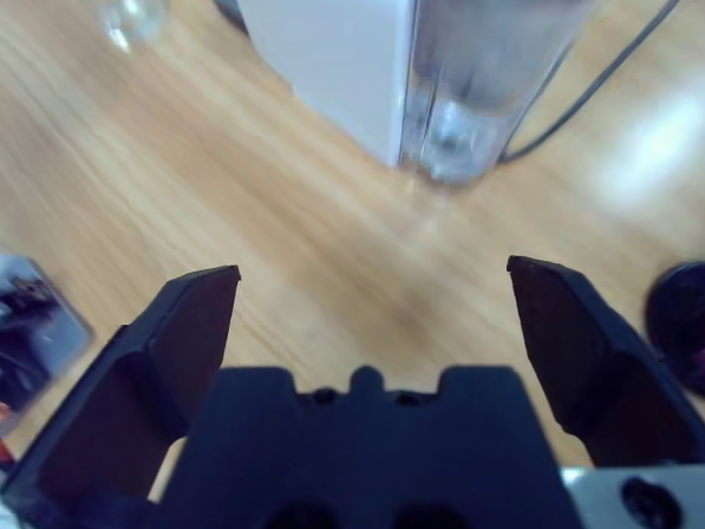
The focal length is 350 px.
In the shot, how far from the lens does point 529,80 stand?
0.19 metres

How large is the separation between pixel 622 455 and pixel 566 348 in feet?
0.08

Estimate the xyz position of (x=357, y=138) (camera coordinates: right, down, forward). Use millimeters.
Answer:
(4, -109, 313)

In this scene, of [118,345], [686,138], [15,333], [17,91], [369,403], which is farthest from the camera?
[17,91]

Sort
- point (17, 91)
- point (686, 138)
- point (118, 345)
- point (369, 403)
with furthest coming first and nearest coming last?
point (17, 91)
point (686, 138)
point (118, 345)
point (369, 403)

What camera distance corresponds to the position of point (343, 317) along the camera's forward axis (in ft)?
0.93

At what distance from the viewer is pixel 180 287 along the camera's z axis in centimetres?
9.1

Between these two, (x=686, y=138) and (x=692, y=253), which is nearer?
(x=692, y=253)

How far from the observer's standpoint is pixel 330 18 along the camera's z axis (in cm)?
22.2

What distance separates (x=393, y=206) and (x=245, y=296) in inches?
5.80

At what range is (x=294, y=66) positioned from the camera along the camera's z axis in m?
0.30

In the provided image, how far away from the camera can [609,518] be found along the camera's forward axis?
39mm

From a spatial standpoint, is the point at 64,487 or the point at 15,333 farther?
the point at 15,333

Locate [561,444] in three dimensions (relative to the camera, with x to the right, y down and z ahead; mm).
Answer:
(145, 125, 231)

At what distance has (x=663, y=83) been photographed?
0.32 meters

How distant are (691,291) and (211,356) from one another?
1.137 feet

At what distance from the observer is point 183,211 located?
1.040ft

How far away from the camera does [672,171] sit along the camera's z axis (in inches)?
11.73

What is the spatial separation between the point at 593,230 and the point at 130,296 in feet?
1.28

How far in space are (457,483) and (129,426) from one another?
6.6cm

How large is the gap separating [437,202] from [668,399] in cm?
25.8

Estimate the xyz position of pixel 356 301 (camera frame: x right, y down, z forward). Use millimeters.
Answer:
(3, 30, 285)

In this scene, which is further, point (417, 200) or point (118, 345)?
point (417, 200)
